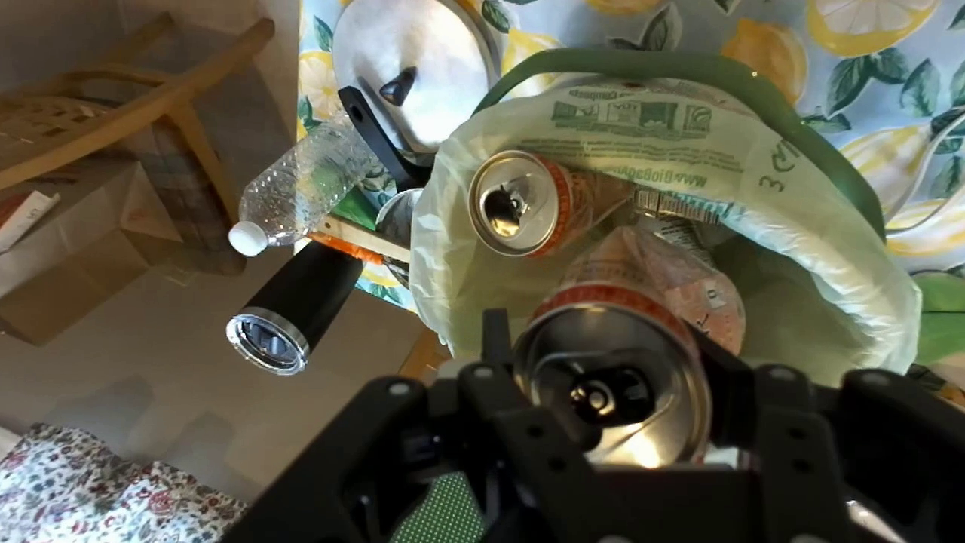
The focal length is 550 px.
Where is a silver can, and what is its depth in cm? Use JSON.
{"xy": [531, 206], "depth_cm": 28.4}
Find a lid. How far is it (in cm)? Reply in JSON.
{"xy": [246, 234], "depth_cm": 44.9}
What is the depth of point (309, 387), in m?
1.50
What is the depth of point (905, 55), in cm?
39.2
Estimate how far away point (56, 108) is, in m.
1.09
